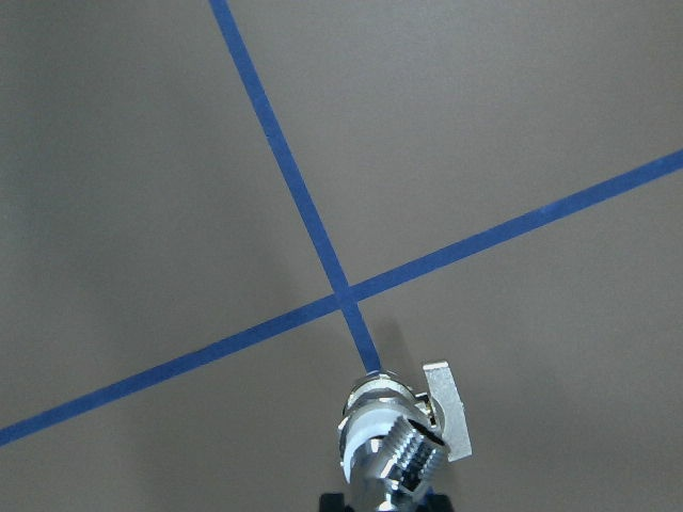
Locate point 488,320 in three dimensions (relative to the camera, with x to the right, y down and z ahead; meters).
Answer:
(0.084, 0.038, 0.284)

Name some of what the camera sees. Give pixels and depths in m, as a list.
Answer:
- blue tape crossing [342,294]: 0.292 m
- threaded chrome pipe fitting [410,459]: 0.149 m

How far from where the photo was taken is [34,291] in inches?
12.29

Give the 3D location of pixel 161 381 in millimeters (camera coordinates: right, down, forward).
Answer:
(-111, 78, 304)

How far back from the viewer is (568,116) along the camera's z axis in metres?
0.280

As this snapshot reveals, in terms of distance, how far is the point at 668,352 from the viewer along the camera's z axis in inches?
10.76

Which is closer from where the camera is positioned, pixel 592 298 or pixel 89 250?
pixel 592 298

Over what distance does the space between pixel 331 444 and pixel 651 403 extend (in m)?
0.183

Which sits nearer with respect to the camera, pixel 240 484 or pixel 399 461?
pixel 399 461

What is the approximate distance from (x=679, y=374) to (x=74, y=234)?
0.367 meters

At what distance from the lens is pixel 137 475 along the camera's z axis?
305 mm

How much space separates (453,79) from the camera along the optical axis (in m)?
0.286

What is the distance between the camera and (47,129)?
1.024 feet

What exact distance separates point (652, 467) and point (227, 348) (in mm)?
252

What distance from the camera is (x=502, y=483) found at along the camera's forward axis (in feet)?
0.926

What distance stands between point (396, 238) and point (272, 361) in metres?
0.104

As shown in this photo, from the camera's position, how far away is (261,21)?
0.298m

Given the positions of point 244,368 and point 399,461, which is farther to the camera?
point 244,368
